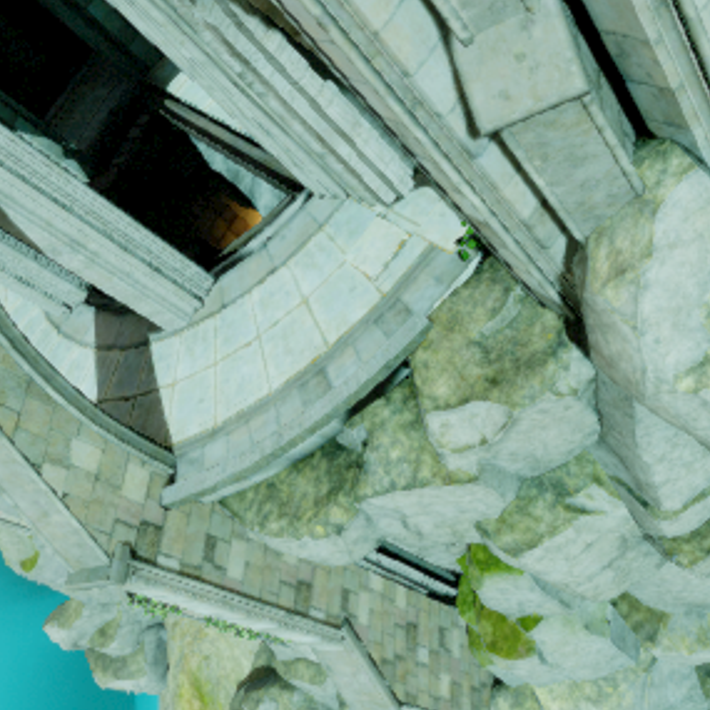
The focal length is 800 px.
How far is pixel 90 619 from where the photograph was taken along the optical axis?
28487 millimetres

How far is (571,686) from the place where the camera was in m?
15.2

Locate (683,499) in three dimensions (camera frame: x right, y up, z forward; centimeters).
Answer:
(370, -159, 904)

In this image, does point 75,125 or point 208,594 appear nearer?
point 208,594

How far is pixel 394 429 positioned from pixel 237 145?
23.6 ft

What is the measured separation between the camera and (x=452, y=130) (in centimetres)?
618

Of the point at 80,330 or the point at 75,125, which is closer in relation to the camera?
the point at 80,330

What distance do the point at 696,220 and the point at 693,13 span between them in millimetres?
1644

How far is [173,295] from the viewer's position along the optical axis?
40.0 feet

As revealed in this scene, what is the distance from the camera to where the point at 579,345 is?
850 cm

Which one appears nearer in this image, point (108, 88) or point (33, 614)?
point (108, 88)

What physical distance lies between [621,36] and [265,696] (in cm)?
2274

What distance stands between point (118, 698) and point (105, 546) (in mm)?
29680

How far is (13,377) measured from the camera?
31.4 ft

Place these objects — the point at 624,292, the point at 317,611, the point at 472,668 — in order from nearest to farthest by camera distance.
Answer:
1. the point at 624,292
2. the point at 317,611
3. the point at 472,668

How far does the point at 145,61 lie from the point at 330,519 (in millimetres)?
12536

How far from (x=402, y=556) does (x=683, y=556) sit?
257 inches

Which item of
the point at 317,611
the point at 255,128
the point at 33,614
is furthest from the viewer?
the point at 33,614

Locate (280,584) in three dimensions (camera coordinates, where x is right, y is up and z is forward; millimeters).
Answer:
(-1141, -3479, 12620)

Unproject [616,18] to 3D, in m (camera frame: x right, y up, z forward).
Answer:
(1.78, 2.30, 5.23)

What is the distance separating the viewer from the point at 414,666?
15.1 metres

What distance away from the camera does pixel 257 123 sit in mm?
10634

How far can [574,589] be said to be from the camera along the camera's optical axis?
10.8 m
